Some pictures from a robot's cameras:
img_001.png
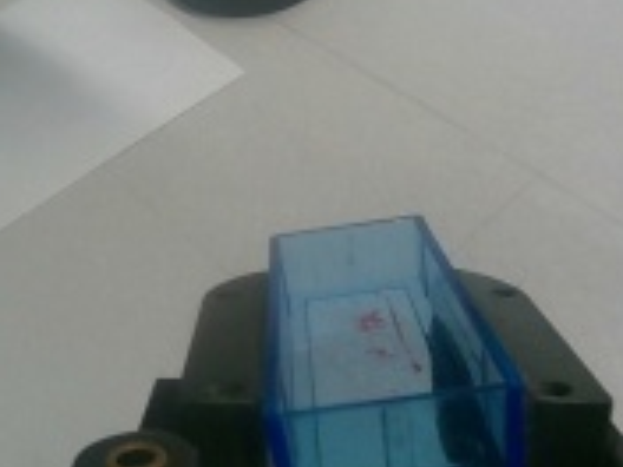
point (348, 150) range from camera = 25 centimeters
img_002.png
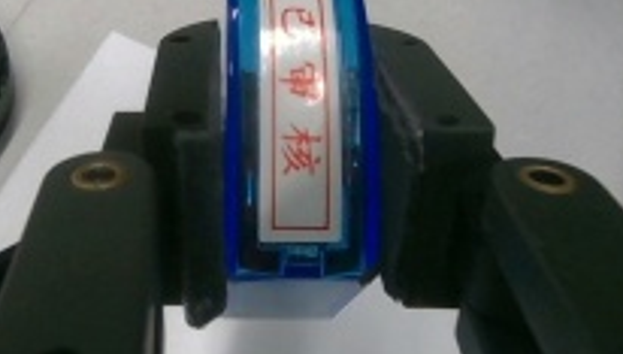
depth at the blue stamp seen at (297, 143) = 8 centimeters
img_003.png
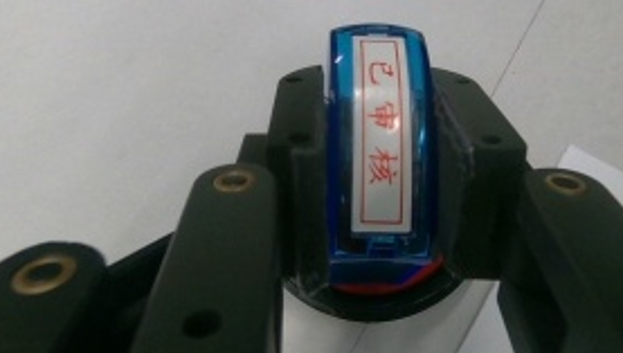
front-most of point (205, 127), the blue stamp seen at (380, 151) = the blue stamp seen at (380, 151)
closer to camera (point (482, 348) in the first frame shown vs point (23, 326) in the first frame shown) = point (482, 348) in the first frame shown
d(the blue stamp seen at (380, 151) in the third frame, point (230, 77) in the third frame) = 9 centimeters
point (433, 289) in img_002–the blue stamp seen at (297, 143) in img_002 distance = 3 centimeters
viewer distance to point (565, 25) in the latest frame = 16 centimeters
